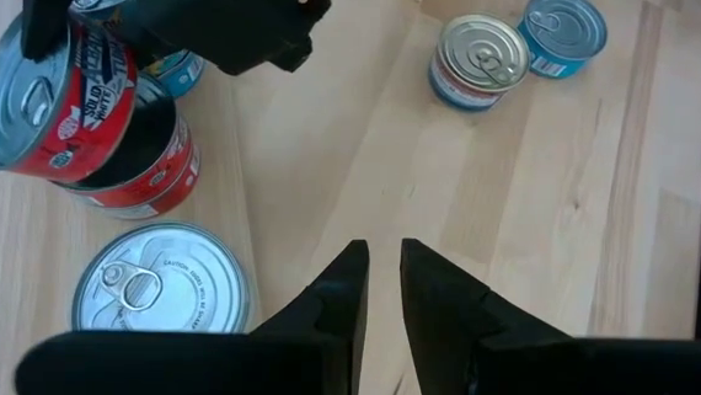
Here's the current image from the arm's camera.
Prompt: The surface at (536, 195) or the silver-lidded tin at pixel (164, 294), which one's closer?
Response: the silver-lidded tin at pixel (164, 294)

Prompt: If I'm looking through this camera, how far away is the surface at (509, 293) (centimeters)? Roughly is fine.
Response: Roughly 34 centimeters from the viewpoint.

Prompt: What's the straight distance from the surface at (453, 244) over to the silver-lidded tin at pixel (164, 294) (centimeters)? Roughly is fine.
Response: Around 23 centimeters, point to point.

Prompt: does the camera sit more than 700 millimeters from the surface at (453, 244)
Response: nope

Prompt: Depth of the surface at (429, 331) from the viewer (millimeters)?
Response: It's roughly 81 millimeters from the lens.

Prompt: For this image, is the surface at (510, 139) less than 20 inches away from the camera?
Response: yep

